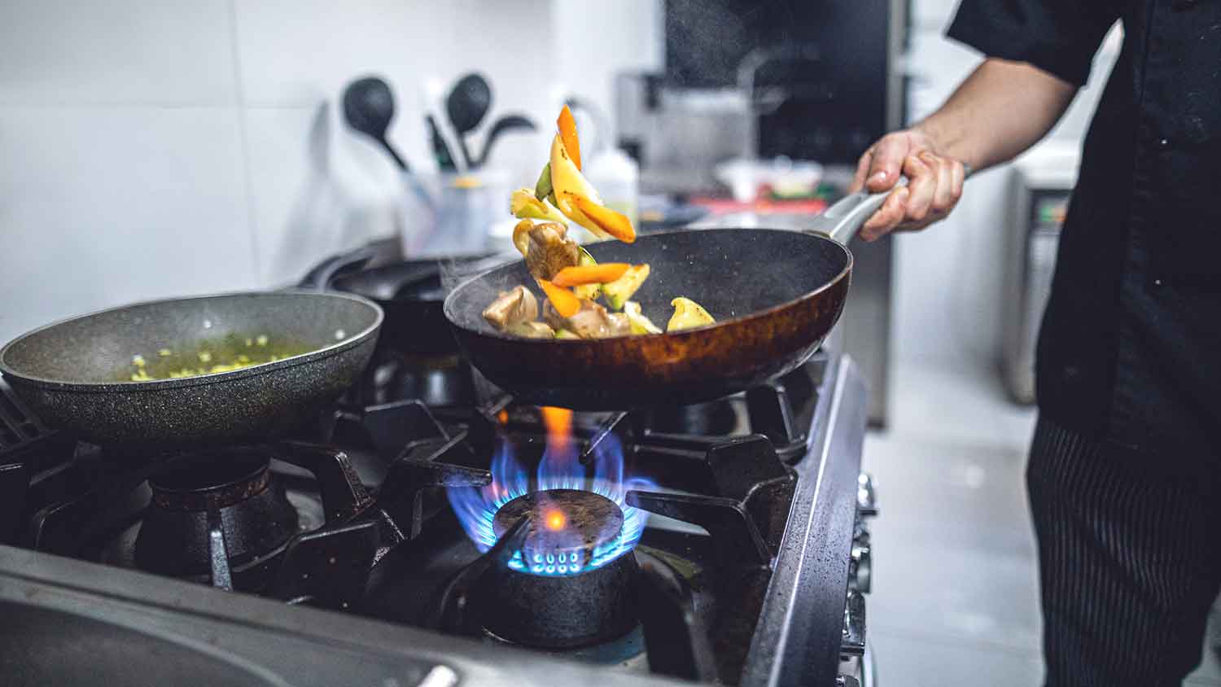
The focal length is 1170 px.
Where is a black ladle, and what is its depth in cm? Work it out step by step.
Location: (468, 109)
Opposite edges: (466, 166), (474, 73)
Apparent size = sqrt((474 - 466)^2 + (166 - 73)^2) = 93 px
True size: about 11.3 cm
Depth = focal length * true size / apparent size = 1170 * 11.3 / 93 = 142.2 cm
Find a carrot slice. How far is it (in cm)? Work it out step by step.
Location: (590, 273)
Opposite edges: (551, 280), (630, 266)
Apparent size = sqrt((630 - 551)^2 + (280 - 266)^2) = 80 px
True size: about 5.5 cm
Depth = focal length * true size / apparent size = 1170 * 5.5 / 80 = 80.4 cm
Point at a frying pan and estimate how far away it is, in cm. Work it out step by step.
Location: (683, 364)
Opposite edges: (478, 367), (851, 273)
Apparent size = sqrt((851 - 478)^2 + (367 - 273)^2) = 385 px
True size: about 25.0 cm
Depth = focal length * true size / apparent size = 1170 * 25.0 / 385 = 76.0 cm
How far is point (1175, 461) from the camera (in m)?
1.03
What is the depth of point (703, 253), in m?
0.94
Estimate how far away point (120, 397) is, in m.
0.75
